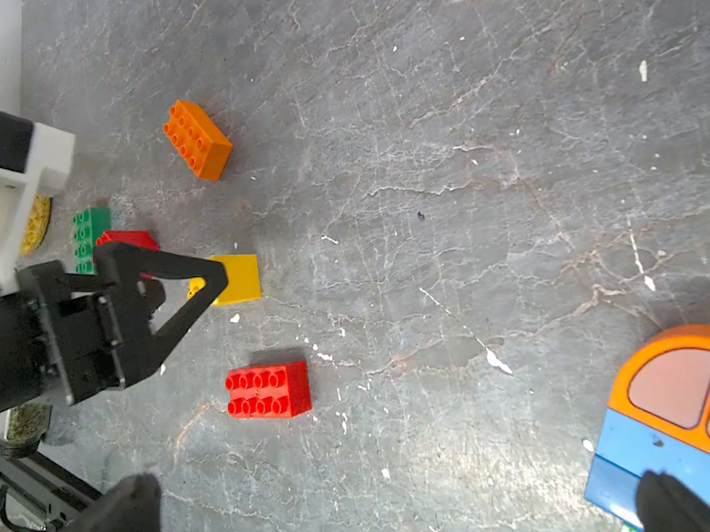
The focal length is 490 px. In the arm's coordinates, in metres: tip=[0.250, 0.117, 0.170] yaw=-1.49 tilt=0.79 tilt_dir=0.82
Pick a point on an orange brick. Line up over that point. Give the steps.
Orange brick: pixel (192, 132)
Where the gripper would land: (600, 365)
Gap right in the picture ≈ -0.299 m
Gap up in the picture ≈ 0.141 m
Picture right, in the arm's axes = (cos(yaw), sin(yaw)) = (cos(-1.49), sin(-1.49)) = (0.081, -0.997)
Picture up, in the arm's axes = (-sin(yaw), cos(yaw)) = (0.997, 0.081)
Move = gap right × picture right + gap up × picture up = -0.299 × (0.081, -0.997) + 0.141 × (0.997, 0.081) = (0.116, 0.310) m
Target = tip + move = (0.250, 0.117) + (0.116, 0.310) = (0.366, 0.427) m
Length of the move = √(0.116² + 0.310²) = 0.331 m
Already lined up (within 0.02 m)? 0.331 ≥ 0.02, so no
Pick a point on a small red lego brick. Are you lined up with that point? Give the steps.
Small red lego brick: pixel (270, 394)
Where the gripper would land: (600, 365)
Gap right in the picture ≈ -0.212 m
Gap up in the picture ≈ -0.039 m
Picture right, in the arm's axes = (cos(yaw), sin(yaw)) = (cos(-1.49), sin(-1.49)) = (0.081, -0.997)
Picture up, in the arm's axes = (-sin(yaw), cos(yaw)) = (0.997, 0.081)
Move = gap right × picture right + gap up × picture up = -0.212 × (0.081, -0.997) + (-0.039) × (0.997, 0.081) = (-0.056, 0.208) m
Target = tip + move = (0.250, 0.117) + (-0.056, 0.208) = (0.194, 0.325) m
Length of the move = √((-0.056)² + 0.208²) = 0.215 m
Lined up (within 0.02 m)? 0.215 ≥ 0.02, so no
